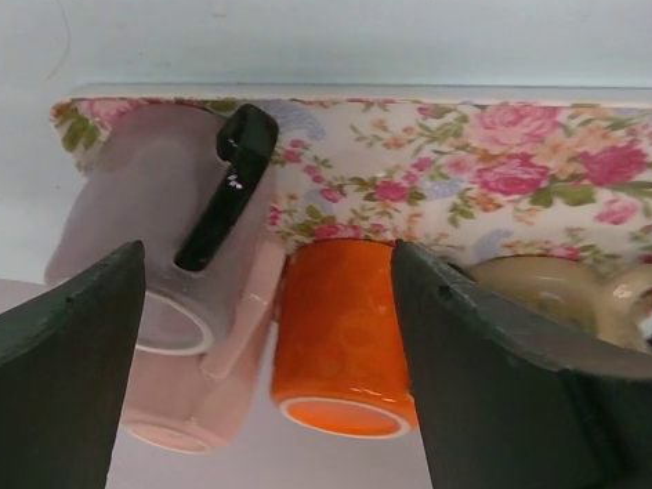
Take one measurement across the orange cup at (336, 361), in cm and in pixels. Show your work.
True span ≈ 10.8 cm
Edge pixels: (319, 241), (348, 435)
Span in pixels = √((348 − 319)² + (435 − 241)²) = 196 px
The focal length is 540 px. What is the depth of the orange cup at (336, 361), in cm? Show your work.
Distance = focal length × true span ÷ span in pixels = 540 × 10.8 ÷ 196 = 29.8 cm
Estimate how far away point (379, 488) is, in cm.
39.3
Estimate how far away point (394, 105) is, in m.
0.223
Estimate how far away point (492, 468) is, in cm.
8.1
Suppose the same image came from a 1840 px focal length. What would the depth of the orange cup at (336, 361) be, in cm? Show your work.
Distance = focal length × true span ÷ span in pixels = 1840 × 10.8 ÷ 196 = 101.4 cm
